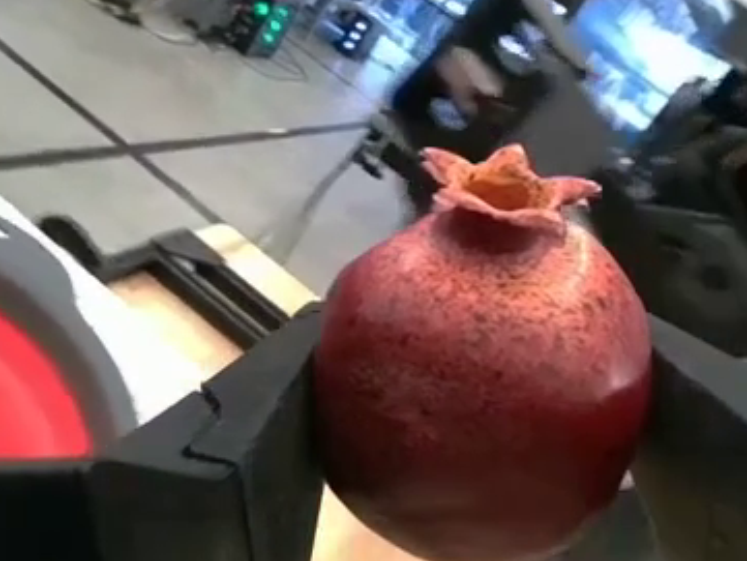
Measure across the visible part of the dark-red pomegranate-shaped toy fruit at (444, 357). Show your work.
Physical span ≈ 4.2 cm
Edges: (315, 357), (648, 357)
Span in the image = 648 - 315 = 333 px
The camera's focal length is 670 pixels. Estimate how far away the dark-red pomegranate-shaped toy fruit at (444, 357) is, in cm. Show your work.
Distance from the camera = focal length × physical span / span in the image = 670 × 4.2 / 333 = 8.5 cm
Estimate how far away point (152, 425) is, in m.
0.067
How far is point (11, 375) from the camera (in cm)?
23.5
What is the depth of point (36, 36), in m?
3.263
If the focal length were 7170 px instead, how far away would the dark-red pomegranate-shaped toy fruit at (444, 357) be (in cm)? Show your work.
Distance from the camera = focal length × physical span / span in the image = 7170 × 4.2 / 333 = 90.4 cm
